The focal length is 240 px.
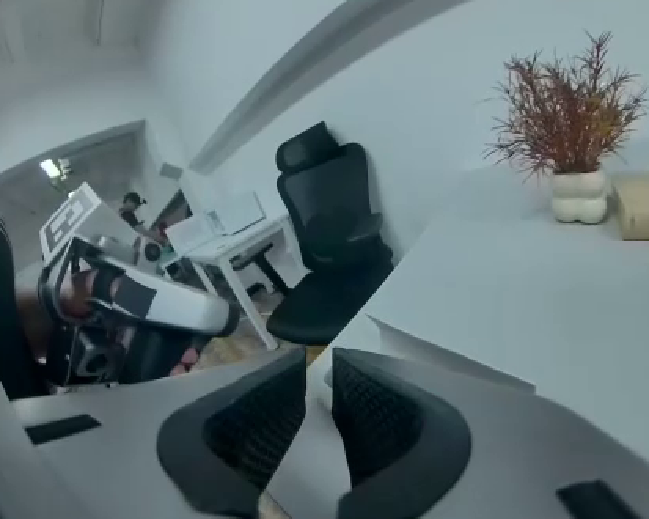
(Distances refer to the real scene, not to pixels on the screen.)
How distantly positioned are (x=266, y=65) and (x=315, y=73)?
240 millimetres

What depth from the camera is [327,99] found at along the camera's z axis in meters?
0.975

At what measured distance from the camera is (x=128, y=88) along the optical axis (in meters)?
1.562

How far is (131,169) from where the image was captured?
3.596 metres

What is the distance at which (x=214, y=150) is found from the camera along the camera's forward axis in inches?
69.77

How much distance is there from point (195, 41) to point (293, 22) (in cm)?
92.7

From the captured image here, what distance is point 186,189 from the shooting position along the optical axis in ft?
7.322

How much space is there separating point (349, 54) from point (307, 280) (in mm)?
1109

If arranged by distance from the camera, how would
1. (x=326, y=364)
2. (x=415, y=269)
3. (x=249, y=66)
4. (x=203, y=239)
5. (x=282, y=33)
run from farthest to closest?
(x=203, y=239), (x=249, y=66), (x=282, y=33), (x=415, y=269), (x=326, y=364)

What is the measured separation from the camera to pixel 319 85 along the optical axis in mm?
956

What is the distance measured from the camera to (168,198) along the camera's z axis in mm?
3139

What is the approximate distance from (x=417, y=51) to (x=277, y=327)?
1.228 meters

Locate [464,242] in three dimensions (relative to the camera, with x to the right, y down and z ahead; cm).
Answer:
(24.7, -2.5, 38.6)

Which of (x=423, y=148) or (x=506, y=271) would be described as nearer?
(x=506, y=271)

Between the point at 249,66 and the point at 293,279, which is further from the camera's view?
the point at 293,279

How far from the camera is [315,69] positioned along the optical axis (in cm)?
91.8

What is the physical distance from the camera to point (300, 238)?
1313 mm

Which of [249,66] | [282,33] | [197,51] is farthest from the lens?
[197,51]

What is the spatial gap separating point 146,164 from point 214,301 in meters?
4.395

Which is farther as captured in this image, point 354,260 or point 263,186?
point 263,186

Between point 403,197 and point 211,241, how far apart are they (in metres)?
1.507

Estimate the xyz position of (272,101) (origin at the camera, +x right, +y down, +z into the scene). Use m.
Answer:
(-0.296, -0.904, 1.172)

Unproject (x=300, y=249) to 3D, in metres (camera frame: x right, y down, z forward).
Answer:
(-0.134, -0.057, 1.337)
